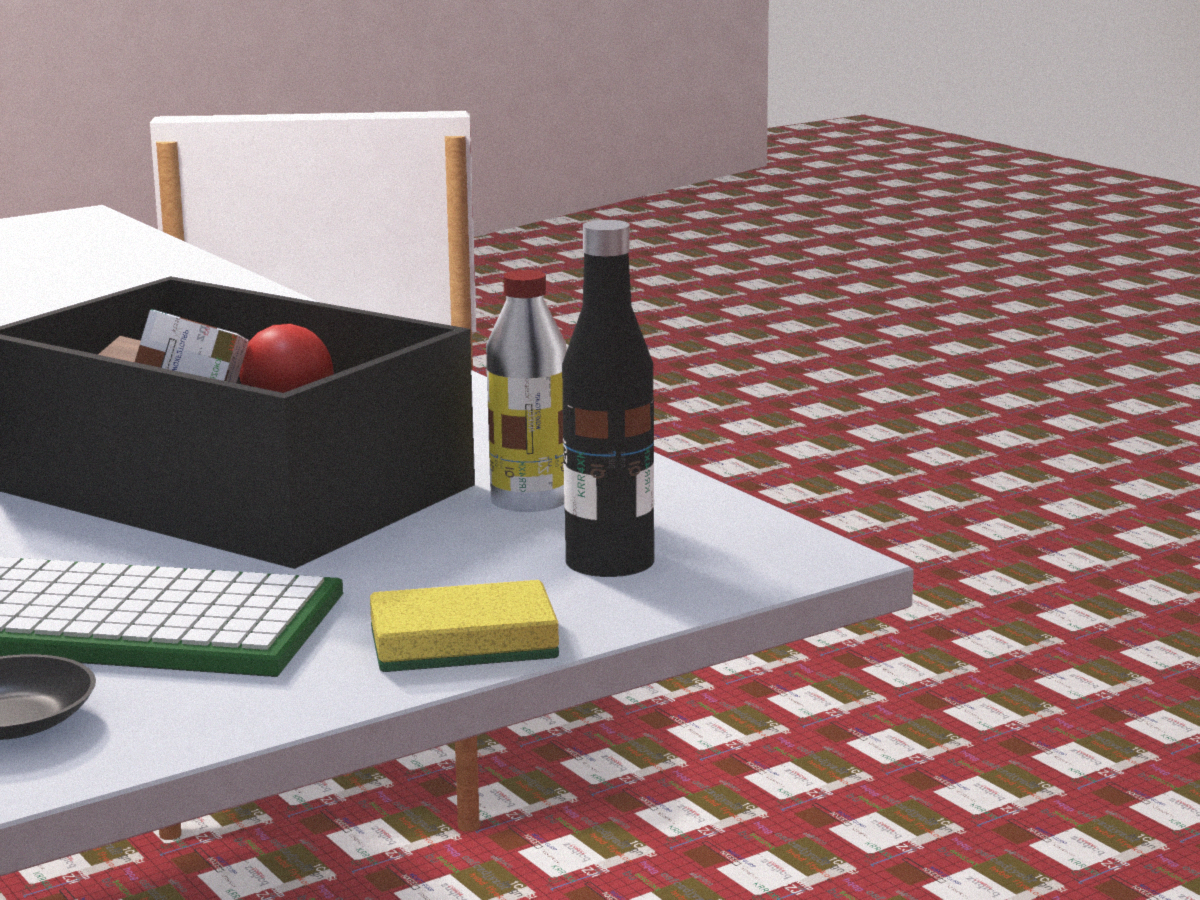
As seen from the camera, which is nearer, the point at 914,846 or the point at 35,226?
the point at 35,226

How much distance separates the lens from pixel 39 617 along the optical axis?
1.384 metres

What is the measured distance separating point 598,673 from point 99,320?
0.570 m

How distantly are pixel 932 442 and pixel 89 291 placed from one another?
7.843ft

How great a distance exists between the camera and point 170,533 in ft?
5.127

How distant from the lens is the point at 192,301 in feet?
5.783

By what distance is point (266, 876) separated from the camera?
2749 millimetres

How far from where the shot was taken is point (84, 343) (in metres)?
1.705

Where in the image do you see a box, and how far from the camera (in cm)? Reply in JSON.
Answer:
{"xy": [191, 347], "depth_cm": 158.3}

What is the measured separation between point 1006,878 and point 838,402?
76.54 inches

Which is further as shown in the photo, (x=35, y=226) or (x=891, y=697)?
(x=891, y=697)

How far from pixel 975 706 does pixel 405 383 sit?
1.799m

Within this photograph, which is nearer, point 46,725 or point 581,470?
point 46,725

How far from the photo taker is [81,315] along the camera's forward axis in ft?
5.570

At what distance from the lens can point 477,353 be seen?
4.940m

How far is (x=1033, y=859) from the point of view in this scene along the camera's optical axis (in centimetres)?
276.5

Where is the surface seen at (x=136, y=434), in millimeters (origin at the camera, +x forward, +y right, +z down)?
(1555, -322, -11)

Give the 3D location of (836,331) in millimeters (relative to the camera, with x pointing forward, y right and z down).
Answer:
(5075, 536, -269)
